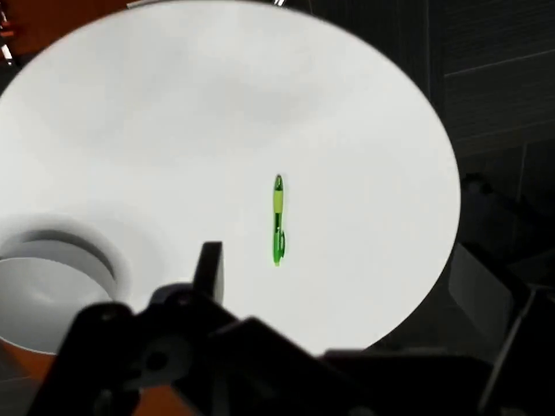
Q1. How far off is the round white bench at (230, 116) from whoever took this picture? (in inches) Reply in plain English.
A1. The distance between the lens and the round white bench at (230, 116) is 17.6 in.

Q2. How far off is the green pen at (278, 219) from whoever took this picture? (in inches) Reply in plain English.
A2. The distance between the lens and the green pen at (278, 219) is 20.8 in.

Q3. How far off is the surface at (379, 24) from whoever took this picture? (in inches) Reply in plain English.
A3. The distance between the lens and the surface at (379, 24) is 44.1 in.

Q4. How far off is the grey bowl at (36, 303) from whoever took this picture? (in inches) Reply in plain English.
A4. The distance between the lens and the grey bowl at (36, 303) is 22.1 in.

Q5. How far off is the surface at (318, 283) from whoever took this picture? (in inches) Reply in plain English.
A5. The distance between the lens and the surface at (318, 283) is 23.6 in.

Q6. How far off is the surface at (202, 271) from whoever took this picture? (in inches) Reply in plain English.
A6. The distance between the lens and the surface at (202, 271) is 5.2 in.

